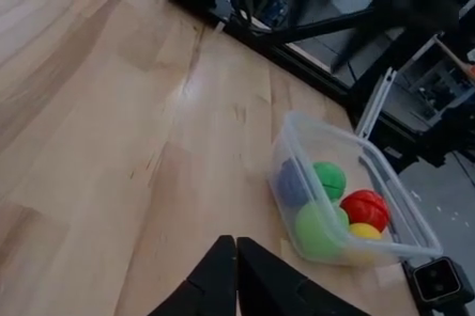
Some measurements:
What would you say the width of the red toy at x=365, y=206 is (cm)?
5.2
